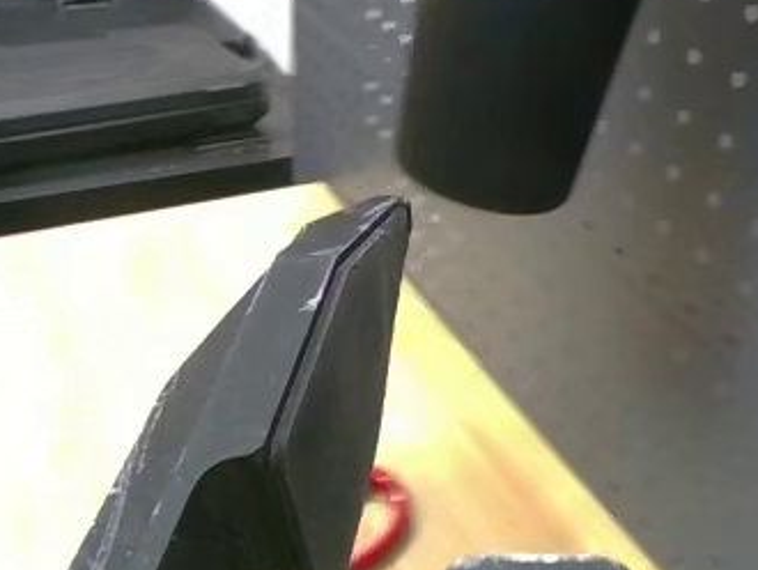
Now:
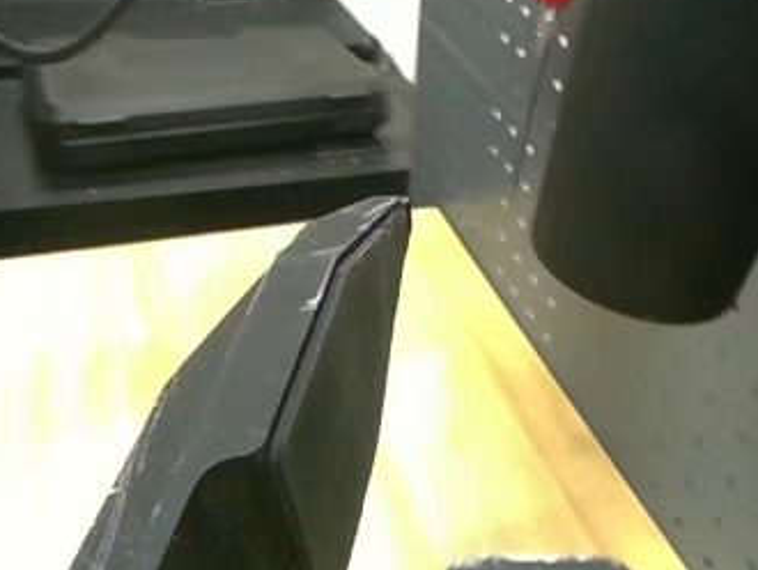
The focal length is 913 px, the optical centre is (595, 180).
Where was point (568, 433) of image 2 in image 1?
[456, 365]
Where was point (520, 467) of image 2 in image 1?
[413, 397]
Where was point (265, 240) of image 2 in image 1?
[147, 228]
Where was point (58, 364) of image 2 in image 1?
out of view
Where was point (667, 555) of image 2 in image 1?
[550, 456]
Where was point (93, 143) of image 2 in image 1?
out of view
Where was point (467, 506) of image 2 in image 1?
hidden
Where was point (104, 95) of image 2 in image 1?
out of view
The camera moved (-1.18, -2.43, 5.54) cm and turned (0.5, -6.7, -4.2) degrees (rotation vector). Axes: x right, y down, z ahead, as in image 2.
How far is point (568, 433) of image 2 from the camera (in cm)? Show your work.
Same point in image 1: (456, 365)
Lens distortion: small
With the camera's turn undone = (456, 365) rotated by (-0.5, 6.7, 4.2) degrees = (550, 364)
Shift in y = 364 − 433 = -69 px
Pixels from centre = 364 − 180 = 184 px
Depth = (focal length × move down − pixels from centre × move ahead) / shift = (913 × (-2.43) − 184 × 5.54) / (-69) = (-2218.59 − 1019.36) / (-69) = -3237.95 / (-69) = 46.9 cm
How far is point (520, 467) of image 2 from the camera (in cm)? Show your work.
Same point in image 1: (413, 397)
Lens distortion: small
With the camera's turn undone = (413, 397) rotated by (-0.5, 6.7, 4.2) degrees = (506, 392)
Shift in y = 392 − 467 = -75 px
Pixels from centre = 392 − 180 = 212 px
Depth = (focal length × move down − pixels from centre × move ahead) / shift = (913 × (-2.43) − 212 × 5.54) / (-75) = (-2218.59 − 1174.48) / (-75) = -3393.07 / (-75) = 45.2 cm
